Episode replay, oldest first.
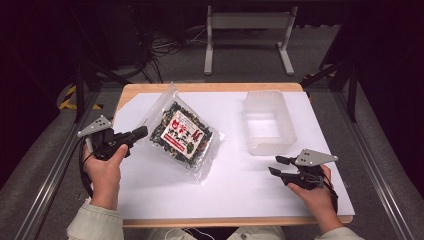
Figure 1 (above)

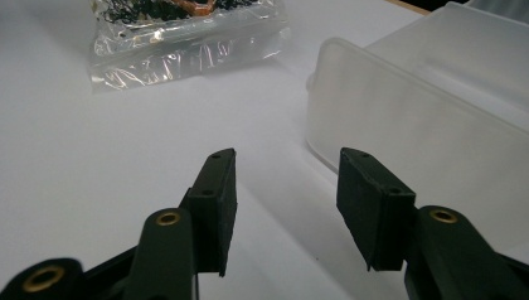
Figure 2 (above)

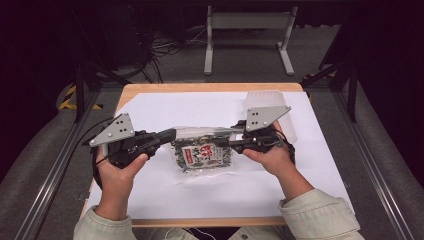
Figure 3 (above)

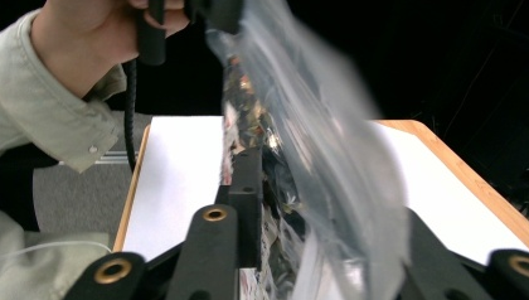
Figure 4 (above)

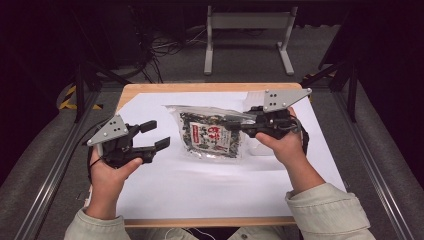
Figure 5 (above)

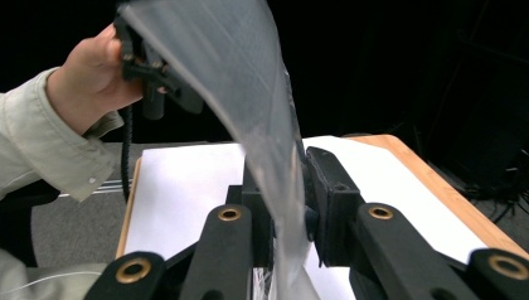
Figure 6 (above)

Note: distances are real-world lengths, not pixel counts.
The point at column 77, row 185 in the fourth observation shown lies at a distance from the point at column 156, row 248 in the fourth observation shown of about 1.14 m.
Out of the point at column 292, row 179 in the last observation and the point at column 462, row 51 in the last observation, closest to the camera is the point at column 292, row 179 in the last observation.
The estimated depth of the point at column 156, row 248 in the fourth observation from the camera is 0.30 m.
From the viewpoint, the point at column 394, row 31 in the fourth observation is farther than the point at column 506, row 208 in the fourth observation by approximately 0.80 m.
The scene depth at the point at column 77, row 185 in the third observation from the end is 1.20 m.
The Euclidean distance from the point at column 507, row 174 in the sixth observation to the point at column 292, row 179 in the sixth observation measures 1.83 m.
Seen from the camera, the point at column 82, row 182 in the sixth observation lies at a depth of 0.35 m.
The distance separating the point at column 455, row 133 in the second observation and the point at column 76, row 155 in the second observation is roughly 0.23 m.
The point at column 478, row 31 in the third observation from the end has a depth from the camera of 1.16 m.
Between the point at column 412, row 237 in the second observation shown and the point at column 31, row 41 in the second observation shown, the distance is 0.39 m.
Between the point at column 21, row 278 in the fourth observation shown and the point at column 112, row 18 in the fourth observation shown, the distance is 0.30 m.
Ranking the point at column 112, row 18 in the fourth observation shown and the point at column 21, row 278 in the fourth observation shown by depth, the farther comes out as the point at column 21, row 278 in the fourth observation shown.
